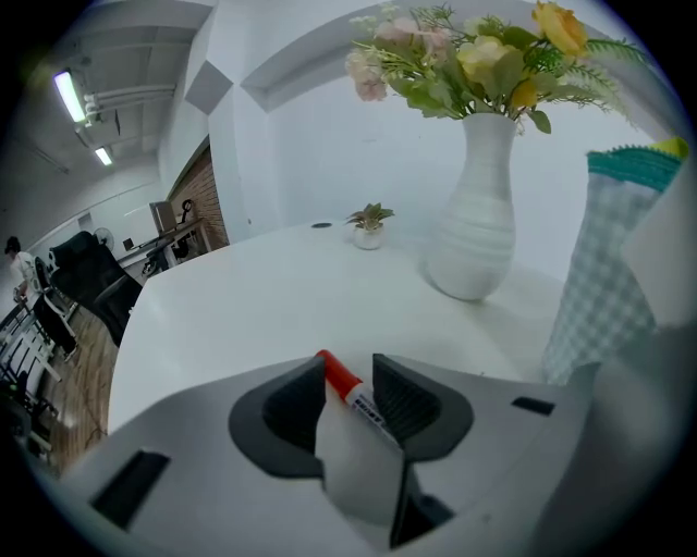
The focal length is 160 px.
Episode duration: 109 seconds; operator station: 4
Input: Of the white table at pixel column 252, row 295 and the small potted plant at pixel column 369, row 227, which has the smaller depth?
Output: white table
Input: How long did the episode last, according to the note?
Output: 109 seconds
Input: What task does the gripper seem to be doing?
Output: It seems to be picking up or holding a red and white marker.
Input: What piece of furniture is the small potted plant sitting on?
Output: A white table
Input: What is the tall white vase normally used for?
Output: It is used for holding and displaying flowers.
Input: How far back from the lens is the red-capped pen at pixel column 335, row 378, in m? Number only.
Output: 0.110
